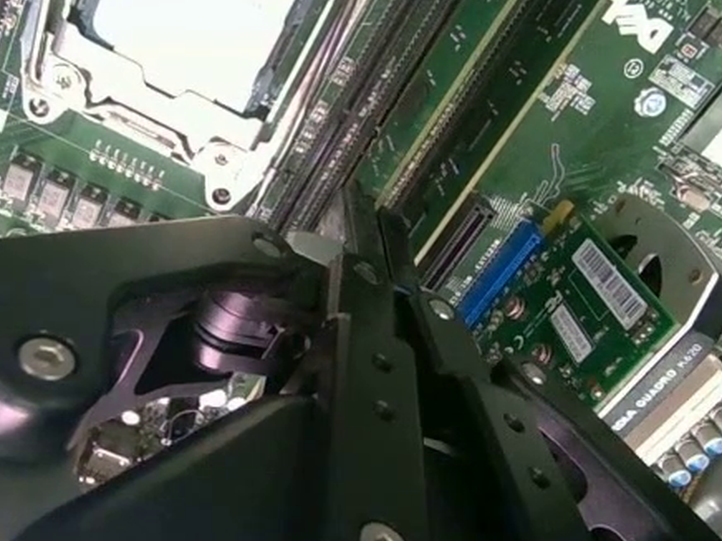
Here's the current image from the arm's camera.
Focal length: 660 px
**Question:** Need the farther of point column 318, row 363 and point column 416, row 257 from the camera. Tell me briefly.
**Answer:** Point column 416, row 257 is more distant.

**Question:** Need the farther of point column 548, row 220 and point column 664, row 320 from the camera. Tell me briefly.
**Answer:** Point column 548, row 220 is more distant.

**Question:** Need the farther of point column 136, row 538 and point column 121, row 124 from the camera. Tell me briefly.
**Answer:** Point column 121, row 124 is more distant.

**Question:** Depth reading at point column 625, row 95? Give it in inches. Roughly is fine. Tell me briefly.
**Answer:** I'd say 7 inches.

